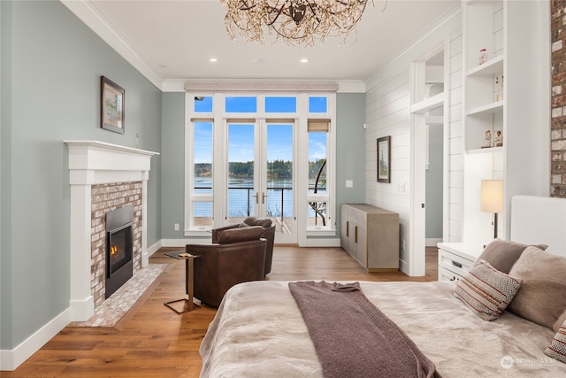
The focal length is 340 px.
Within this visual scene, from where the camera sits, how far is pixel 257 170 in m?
6.38

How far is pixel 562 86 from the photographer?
7.75 feet

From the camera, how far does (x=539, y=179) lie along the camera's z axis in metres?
2.53

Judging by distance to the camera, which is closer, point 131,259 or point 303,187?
point 131,259

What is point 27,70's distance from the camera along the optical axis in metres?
2.48

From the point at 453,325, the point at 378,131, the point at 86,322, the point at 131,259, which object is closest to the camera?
the point at 453,325

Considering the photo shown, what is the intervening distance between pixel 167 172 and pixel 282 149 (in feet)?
7.09

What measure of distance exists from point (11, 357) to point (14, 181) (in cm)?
119

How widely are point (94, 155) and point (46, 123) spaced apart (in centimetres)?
49

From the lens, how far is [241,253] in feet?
11.4

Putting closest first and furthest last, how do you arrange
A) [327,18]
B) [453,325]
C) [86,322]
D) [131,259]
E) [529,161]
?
1. [453,325]
2. [327,18]
3. [529,161]
4. [86,322]
5. [131,259]

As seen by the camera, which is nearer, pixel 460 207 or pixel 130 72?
pixel 460 207

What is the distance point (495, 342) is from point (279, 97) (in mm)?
5561

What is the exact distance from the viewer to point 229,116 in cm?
629

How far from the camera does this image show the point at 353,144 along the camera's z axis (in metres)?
6.36

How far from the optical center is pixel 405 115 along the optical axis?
4652 millimetres

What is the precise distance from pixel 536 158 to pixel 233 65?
4.23m

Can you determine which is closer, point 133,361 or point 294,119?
point 133,361

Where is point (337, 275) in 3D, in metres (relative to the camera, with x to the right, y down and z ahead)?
(0.73, 1.16, 4.58)

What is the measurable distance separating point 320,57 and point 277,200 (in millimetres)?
2688

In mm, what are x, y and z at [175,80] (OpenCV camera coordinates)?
(-1934, -1958, 6133)

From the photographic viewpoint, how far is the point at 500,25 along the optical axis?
286cm

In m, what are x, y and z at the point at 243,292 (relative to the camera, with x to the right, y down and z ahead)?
(-0.24, 0.63, 2.07)
